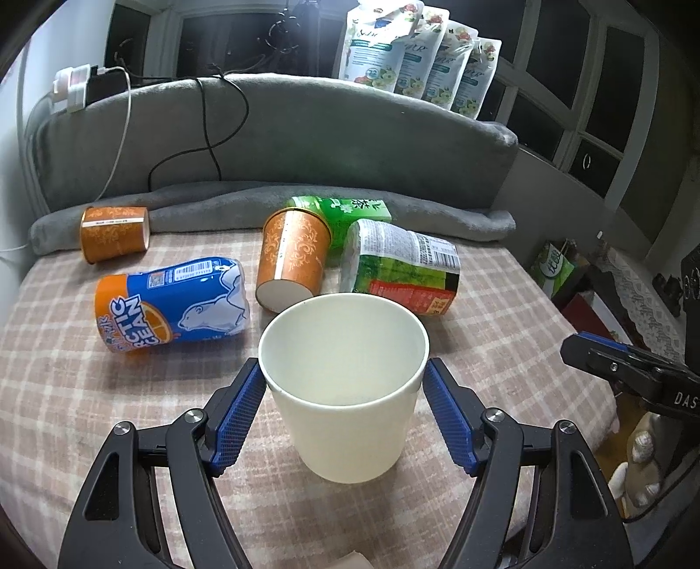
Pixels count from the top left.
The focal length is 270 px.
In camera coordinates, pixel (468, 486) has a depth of 147 millimetres.
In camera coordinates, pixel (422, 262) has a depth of 216 millimetres.
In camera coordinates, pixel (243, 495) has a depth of 125 millimetres.
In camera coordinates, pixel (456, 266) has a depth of 222 millimetres.
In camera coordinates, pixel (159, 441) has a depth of 61 millimetres.
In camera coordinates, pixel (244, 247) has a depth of 303 millimetres.
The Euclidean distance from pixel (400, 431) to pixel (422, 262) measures 142 millimetres.
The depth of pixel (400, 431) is 112 millimetres.
